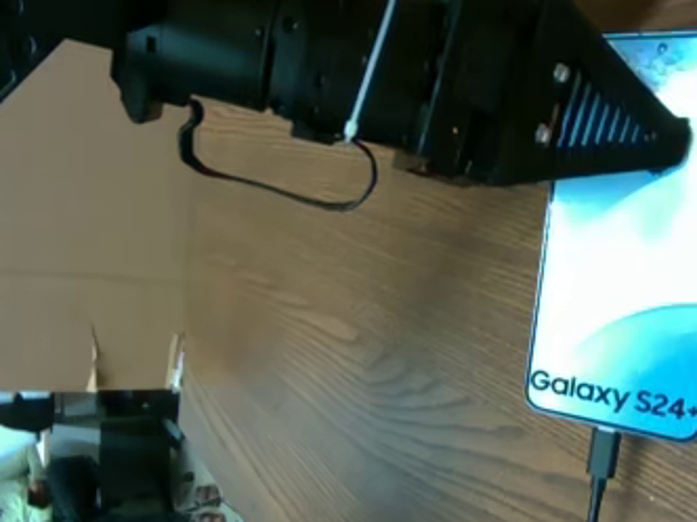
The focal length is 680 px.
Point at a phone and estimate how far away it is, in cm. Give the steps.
Position in the image: (643, 229)
Endpoints: (608, 426), (680, 32)
Size in the image = √((680 - 608)² + (426 - 32)²) = 401 px
Physical size ≈ 16.4 cm
Distance from the camera = focal length × physical size / size in the image = 680 × 16.4 / 401 = 27.8 cm
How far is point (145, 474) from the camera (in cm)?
281.8
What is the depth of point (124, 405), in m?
2.924
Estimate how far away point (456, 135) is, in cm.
22.5
